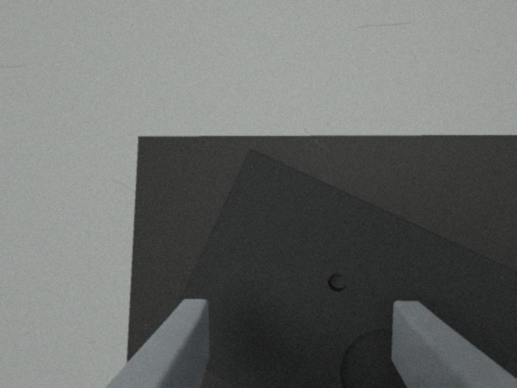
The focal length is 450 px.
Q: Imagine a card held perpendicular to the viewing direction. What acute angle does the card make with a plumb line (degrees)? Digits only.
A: 76
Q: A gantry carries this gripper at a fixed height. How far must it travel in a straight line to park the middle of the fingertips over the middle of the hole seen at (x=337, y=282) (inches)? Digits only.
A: 0.6
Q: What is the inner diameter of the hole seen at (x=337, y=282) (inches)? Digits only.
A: 0.3
